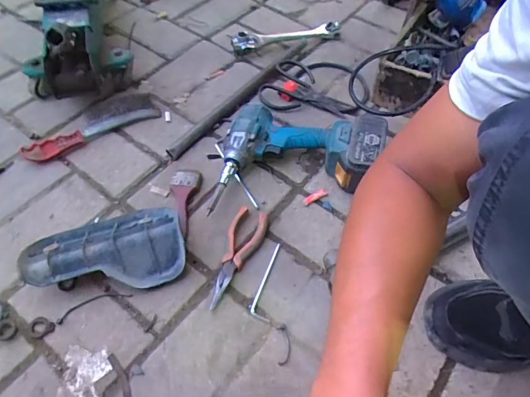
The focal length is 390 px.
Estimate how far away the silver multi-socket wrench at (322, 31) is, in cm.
83.9
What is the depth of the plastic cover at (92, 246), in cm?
54.6
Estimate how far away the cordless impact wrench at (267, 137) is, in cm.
61.3
